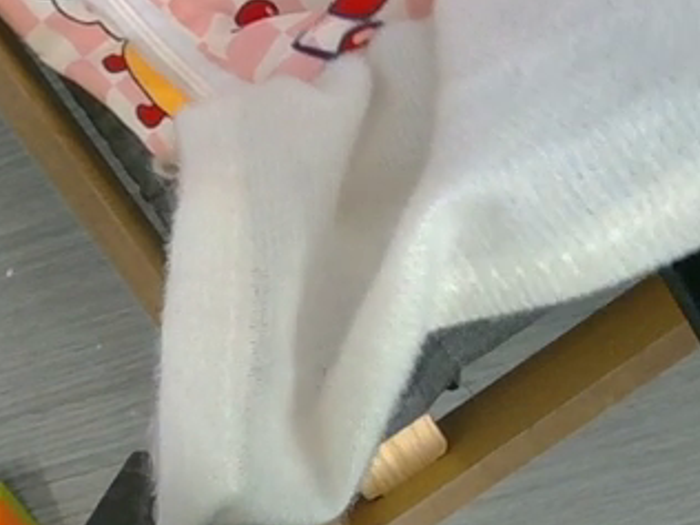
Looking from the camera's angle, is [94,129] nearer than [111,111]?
No

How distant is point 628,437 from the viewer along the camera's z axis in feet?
1.320

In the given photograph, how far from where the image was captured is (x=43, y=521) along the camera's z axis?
375mm

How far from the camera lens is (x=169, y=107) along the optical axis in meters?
0.270

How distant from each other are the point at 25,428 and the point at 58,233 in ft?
0.265

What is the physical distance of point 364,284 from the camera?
121 millimetres

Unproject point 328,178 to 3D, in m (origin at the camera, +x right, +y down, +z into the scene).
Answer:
(-0.003, -0.011, 0.130)

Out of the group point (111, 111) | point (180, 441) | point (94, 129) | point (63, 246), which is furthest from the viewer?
point (63, 246)

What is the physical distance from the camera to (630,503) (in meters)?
0.405

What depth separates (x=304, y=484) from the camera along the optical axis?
0.111 metres

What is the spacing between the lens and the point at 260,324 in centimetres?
11.2

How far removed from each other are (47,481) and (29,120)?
0.179 metres

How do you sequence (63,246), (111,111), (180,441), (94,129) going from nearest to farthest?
(180,441), (111,111), (94,129), (63,246)

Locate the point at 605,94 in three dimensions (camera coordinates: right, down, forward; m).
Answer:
(0.028, -0.019, 0.116)

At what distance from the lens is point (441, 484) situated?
0.294m

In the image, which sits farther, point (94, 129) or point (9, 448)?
point (9, 448)

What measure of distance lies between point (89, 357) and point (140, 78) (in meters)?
0.143

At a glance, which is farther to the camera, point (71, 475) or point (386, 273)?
point (71, 475)

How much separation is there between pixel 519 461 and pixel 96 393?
17.1cm

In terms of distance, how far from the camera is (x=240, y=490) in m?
0.105

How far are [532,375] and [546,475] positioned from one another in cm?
10.4

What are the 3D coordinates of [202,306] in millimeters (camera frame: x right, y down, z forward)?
(-17, 5, 110)

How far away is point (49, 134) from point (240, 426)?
17.4 cm
